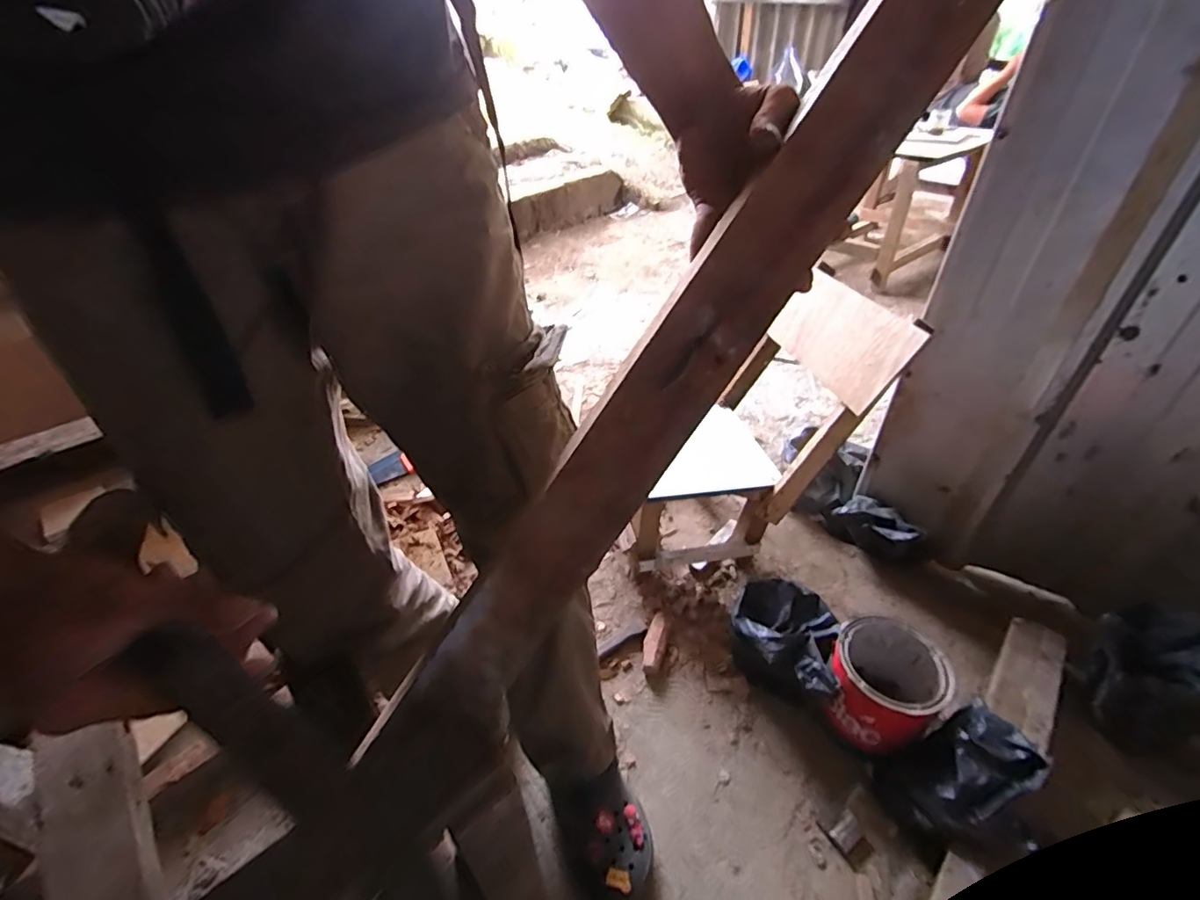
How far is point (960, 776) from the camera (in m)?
0.659
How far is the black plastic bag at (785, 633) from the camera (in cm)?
87.7
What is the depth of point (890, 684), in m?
0.741
